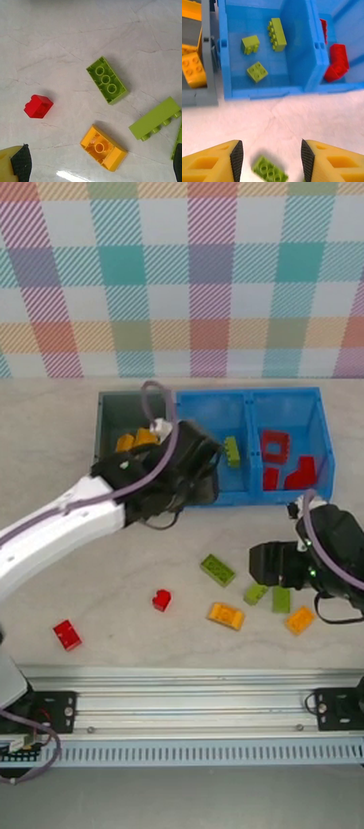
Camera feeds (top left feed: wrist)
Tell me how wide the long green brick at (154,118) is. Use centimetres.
2.1 cm

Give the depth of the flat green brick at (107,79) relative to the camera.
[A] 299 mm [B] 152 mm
[A] 299 mm

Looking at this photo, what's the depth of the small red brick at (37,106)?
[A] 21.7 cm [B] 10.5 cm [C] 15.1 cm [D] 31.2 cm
[D] 31.2 cm

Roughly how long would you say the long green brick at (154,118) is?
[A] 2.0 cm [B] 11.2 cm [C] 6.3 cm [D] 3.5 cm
[C] 6.3 cm

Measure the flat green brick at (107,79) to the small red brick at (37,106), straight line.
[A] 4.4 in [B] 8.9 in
[A] 4.4 in

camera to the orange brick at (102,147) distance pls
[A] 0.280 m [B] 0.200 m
[A] 0.280 m

